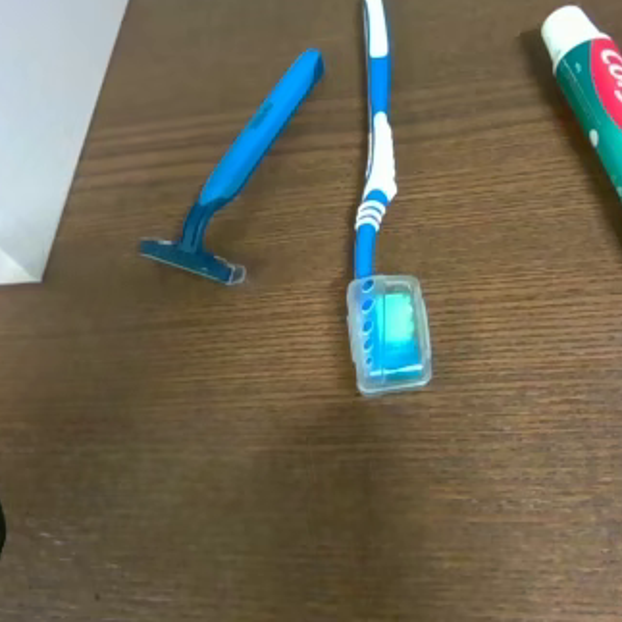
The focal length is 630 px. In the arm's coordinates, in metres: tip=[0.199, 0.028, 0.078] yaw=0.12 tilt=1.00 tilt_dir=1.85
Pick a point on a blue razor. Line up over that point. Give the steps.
Blue razor: at (183, 255)
Spot straight below the gripper: (376, 569)
Error right in the picture ≈ -0.065 m
Error up in the picture ≈ 0.107 m
Picture right, in the arm's axes = (cos(yaw), sin(yaw)) = (cos(0.12), sin(0.12)) = (0.993, 0.120)
Picture up, in the arm's axes = (-sin(yaw), cos(yaw)) = (-0.120, 0.993)
Move = error right × picture right + error up × picture up = -0.065 × (0.993, 0.120) + 0.107 × (-0.120, 0.993) = (-0.077, 0.098) m
New position = tip + move = (0.199, 0.028) + (-0.077, 0.098) = (0.122, 0.126) m
Length of the move = √((-0.077)² + 0.098²) = 0.125 m
Lined up already (within 0.02 m)? 0.125 ≥ 0.02, so no
